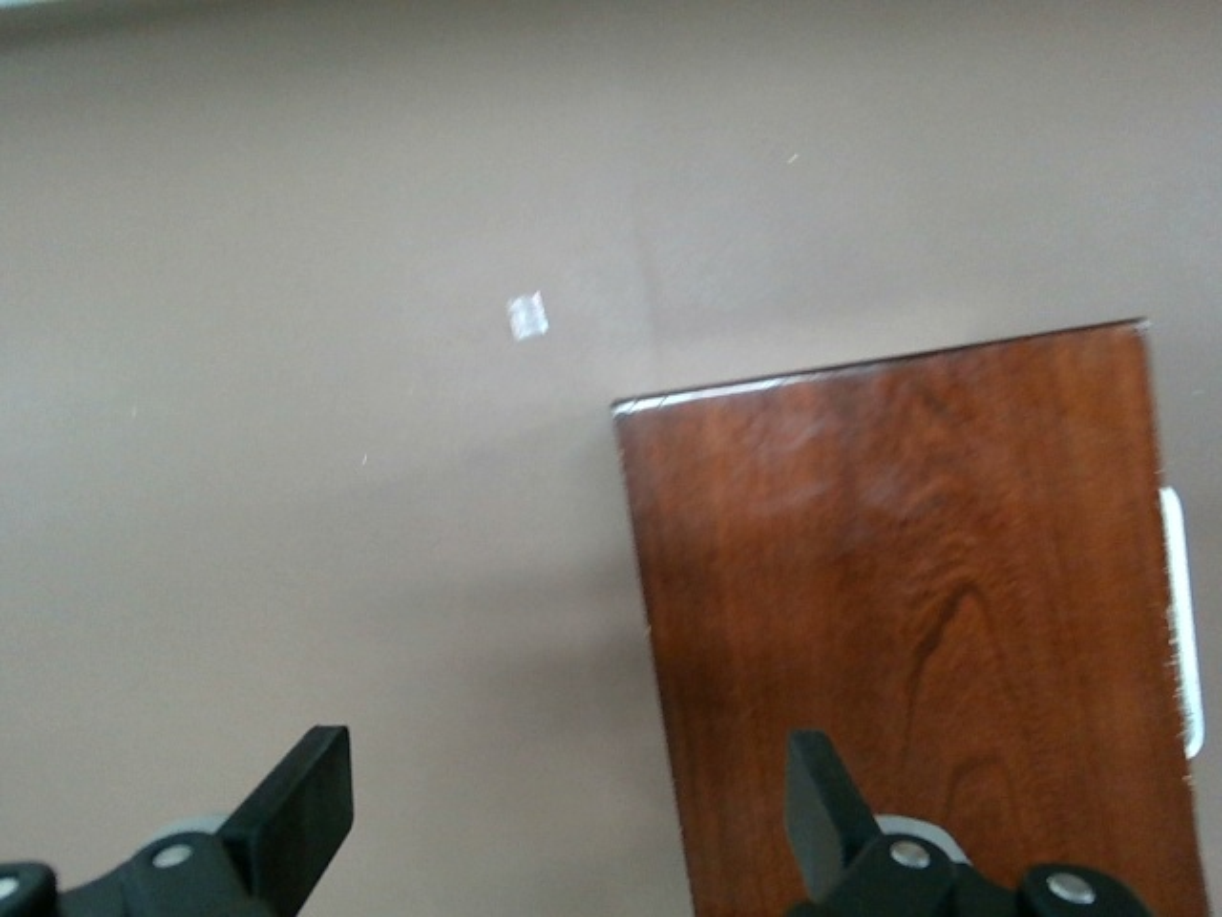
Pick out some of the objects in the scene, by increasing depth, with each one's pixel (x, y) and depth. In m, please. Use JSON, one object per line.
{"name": "brown wooden box", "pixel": [948, 566], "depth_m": 0.356}
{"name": "white tape piece", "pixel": [527, 314], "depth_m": 0.558}

